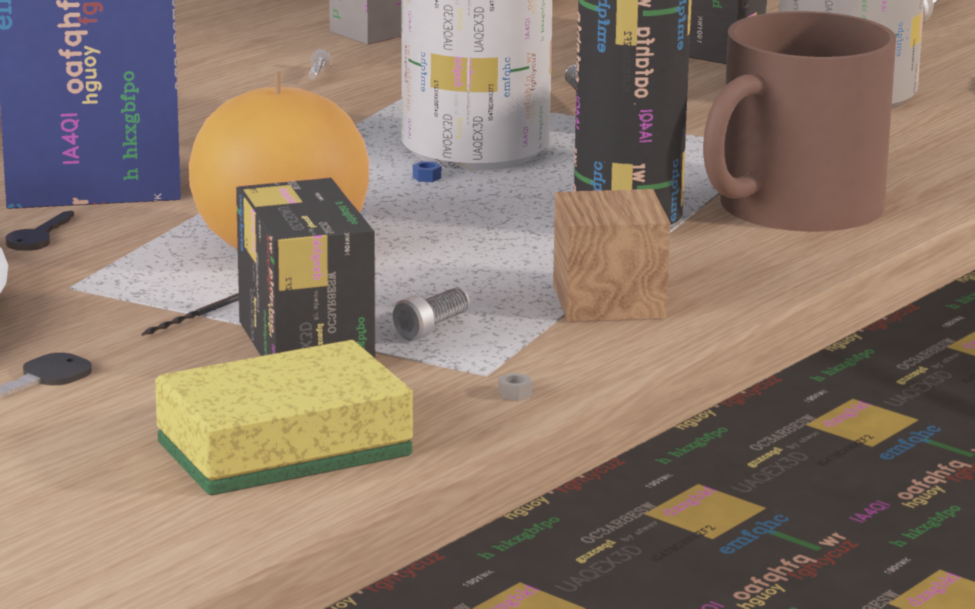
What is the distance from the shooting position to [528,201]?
1386 millimetres

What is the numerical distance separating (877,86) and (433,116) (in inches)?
8.97

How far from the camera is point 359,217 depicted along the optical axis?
3.860 feet

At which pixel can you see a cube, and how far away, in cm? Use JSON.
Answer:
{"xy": [611, 255], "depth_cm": 123.2}

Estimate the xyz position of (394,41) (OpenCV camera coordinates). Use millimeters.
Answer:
(-55, -154, 1642)

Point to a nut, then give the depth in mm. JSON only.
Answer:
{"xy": [426, 171], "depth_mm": 1408}

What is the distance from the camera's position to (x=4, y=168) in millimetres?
1362

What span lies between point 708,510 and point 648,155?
1277 millimetres

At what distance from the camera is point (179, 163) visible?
1.38 metres

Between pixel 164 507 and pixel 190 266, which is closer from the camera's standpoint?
pixel 164 507

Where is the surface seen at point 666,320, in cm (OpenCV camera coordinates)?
(7.9, 0.7, 124.6)

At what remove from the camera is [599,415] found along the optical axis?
1161mm

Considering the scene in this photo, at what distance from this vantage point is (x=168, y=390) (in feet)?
3.61

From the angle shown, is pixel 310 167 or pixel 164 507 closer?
pixel 164 507

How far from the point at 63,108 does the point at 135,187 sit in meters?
0.05

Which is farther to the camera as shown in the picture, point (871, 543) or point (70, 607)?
point (871, 543)

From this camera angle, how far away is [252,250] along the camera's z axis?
119.3 centimetres

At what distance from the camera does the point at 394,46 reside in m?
1.63

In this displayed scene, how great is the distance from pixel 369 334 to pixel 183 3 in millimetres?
583
